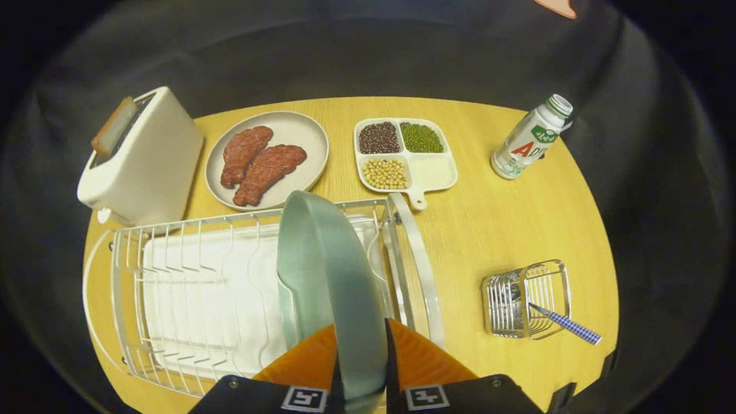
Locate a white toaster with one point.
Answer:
(141, 158)

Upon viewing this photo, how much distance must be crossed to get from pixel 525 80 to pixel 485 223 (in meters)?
0.54

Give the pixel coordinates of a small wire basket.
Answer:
[527,299]

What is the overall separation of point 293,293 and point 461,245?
0.774ft

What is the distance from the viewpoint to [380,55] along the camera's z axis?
17.47 inches

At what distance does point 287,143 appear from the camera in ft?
1.28

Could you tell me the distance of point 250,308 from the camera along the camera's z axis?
261 mm

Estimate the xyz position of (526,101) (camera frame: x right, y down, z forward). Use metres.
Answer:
(0.476, -0.378, 0.584)

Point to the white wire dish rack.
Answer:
(200, 299)

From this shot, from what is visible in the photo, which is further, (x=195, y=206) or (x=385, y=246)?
(x=195, y=206)

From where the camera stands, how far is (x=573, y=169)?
0.44 metres

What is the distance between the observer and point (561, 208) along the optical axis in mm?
382

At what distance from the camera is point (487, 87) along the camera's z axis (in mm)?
543

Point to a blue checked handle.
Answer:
(571, 325)

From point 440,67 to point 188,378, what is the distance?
84.1cm

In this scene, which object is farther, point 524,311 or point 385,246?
point 385,246

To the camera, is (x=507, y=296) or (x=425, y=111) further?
(x=425, y=111)

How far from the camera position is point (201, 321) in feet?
0.80

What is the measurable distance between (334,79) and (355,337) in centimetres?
56.4

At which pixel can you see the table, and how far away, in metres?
(483, 223), 0.353 metres

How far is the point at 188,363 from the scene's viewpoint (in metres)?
0.21

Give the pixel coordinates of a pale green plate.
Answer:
[329,284]

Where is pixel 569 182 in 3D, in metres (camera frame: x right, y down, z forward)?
(0.444, -0.072, 0.418)
